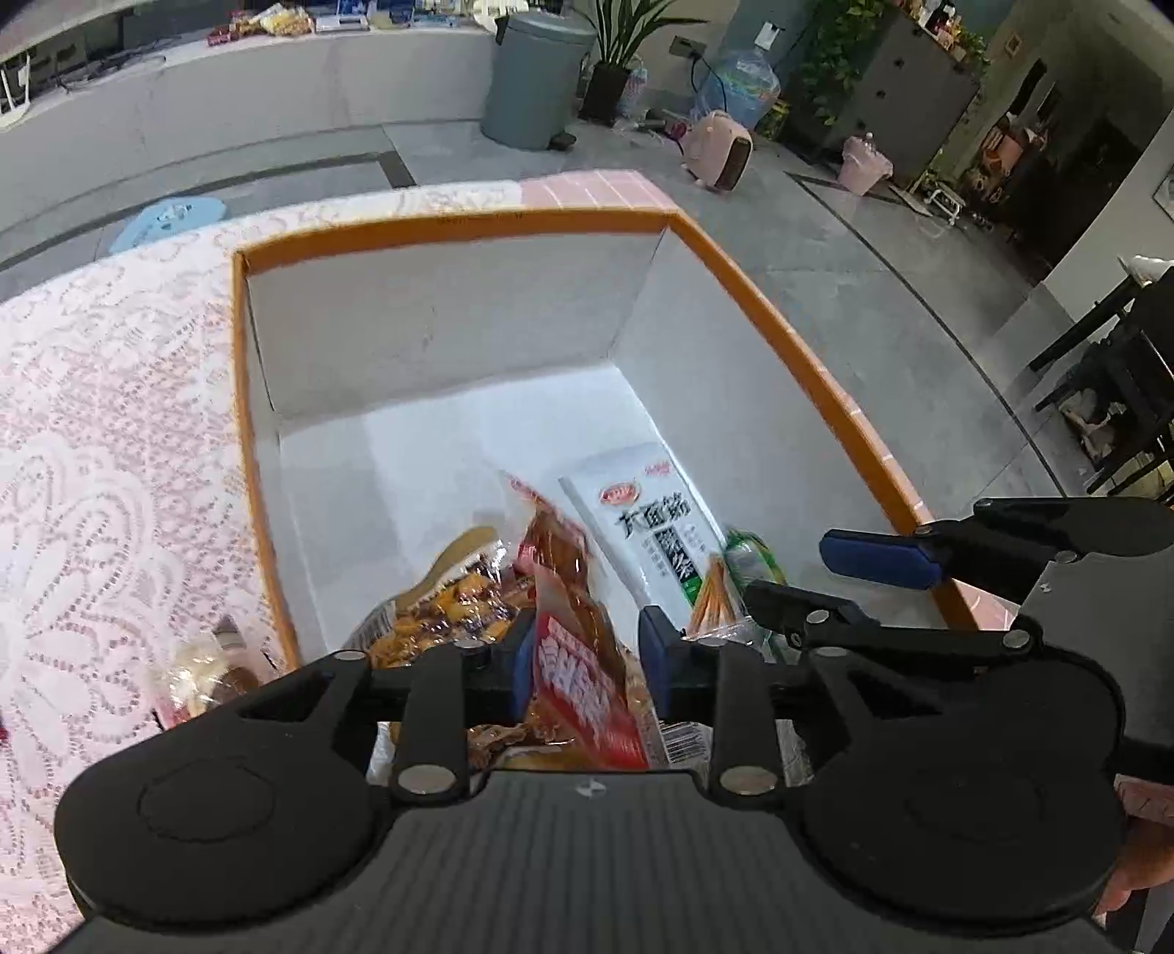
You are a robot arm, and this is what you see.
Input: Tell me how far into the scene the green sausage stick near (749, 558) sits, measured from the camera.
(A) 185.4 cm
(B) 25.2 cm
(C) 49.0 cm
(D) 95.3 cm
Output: (B) 25.2 cm
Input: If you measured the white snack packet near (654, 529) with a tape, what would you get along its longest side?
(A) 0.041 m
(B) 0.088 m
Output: (B) 0.088 m
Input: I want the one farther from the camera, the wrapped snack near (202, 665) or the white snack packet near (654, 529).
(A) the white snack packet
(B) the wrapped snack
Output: (A) the white snack packet
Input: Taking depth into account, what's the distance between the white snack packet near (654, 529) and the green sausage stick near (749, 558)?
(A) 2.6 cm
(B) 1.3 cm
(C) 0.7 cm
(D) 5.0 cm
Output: (D) 5.0 cm
